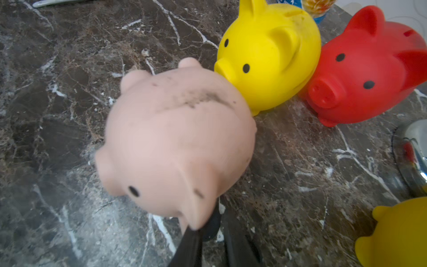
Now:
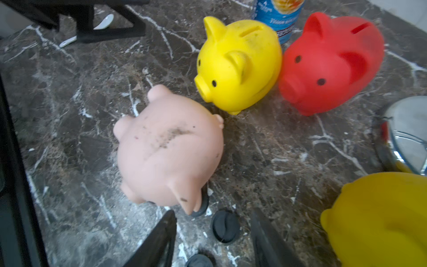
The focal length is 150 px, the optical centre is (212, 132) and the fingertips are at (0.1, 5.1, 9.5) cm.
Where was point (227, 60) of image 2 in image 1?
[270, 39]
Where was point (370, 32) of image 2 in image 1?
[419, 39]
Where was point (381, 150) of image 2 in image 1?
[405, 171]
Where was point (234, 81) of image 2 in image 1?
[274, 68]
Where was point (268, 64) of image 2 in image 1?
[310, 57]
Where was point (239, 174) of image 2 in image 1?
[258, 188]
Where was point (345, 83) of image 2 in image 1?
[397, 90]
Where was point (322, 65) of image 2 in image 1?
[373, 65]
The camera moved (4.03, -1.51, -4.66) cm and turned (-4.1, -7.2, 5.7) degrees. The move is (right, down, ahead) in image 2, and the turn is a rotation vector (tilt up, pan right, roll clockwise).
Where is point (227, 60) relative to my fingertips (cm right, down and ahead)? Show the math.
In image 1: (270, 39)
Lens distortion: small
Without the rotation = (270, 39) rotated by (4.1, 7.2, -5.7) degrees = (285, 10)
Disparity in x = 285 - 227 = 58 px
Pixels from centre = 285 - 212 = 73 px
Depth = (focal length * move right - pixels from centre * move ahead) / disparity = (150 * 4.03 - 73 * (-4.66)) / 58 = (604.5 - (-340.18)) / 58 = 944.68 / 58 = 16.3 cm
Right of the camera: about 1.6 cm
Down from the camera: about -7.3 cm
From the fingertips = (right, down, depth) - fingertips = (1.6, -7.3, 16.3) - (0.1, 5.1, 9.5) = (1.5, -12.4, 6.8) cm
Between the fingers? no
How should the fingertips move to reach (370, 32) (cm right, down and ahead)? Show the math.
In image 1: (419, 39)
Lens distortion: small
Without the rotation = (419, 39) rotated by (4.1, 7.2, -5.7) degrees = (488, -28)
Disparity in x = 488 - 370 = 118 px
Pixels from centre = 488 - 212 = 276 px
Depth = (focal length * move right - pixels from centre * move ahead) / disparity = (150 * 4.03 - 276 * (-4.66)) / 118 = (604.5 - (-1286.16)) / 118 = 1890.66 / 118 = 16.0 cm
Right of the camera: about 16.9 cm
Down from the camera: about -10.0 cm
From the fingertips = (right, down, depth) - fingertips = (16.9, -10.0, 16.0) - (0.1, 5.1, 9.5) = (16.8, -15.1, 6.5) cm
Between the fingers? no
